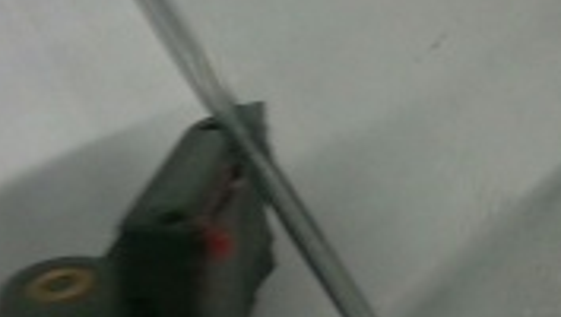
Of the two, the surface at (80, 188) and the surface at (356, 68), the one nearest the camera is the surface at (80, 188).
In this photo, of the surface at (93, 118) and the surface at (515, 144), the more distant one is the surface at (515, 144).
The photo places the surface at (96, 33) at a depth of 125mm.
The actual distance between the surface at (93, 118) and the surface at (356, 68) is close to 56mm.
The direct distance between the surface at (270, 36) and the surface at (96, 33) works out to 32mm.
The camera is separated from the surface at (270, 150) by 119mm.
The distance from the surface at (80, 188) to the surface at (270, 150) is 31mm.
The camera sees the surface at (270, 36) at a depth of 135mm.
